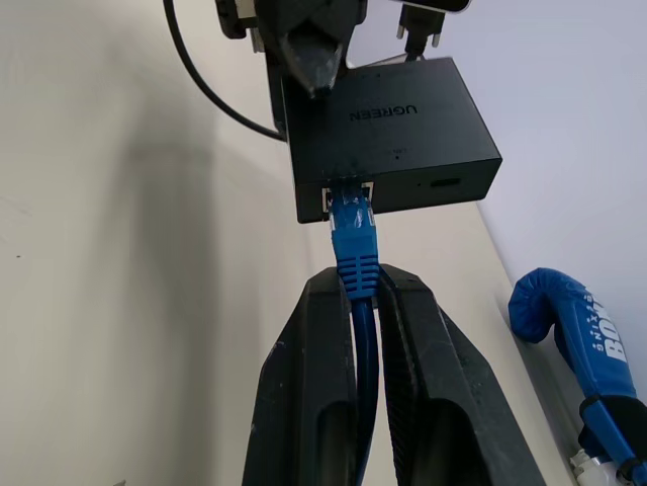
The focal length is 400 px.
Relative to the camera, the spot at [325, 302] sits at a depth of 2.9 in.
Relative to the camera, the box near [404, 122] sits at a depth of 4.7 in.
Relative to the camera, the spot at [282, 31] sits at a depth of 4.2 in.
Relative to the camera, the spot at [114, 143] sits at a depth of 8.8 in.
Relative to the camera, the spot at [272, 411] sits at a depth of 2.4 in.
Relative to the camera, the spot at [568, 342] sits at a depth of 17.7 in.
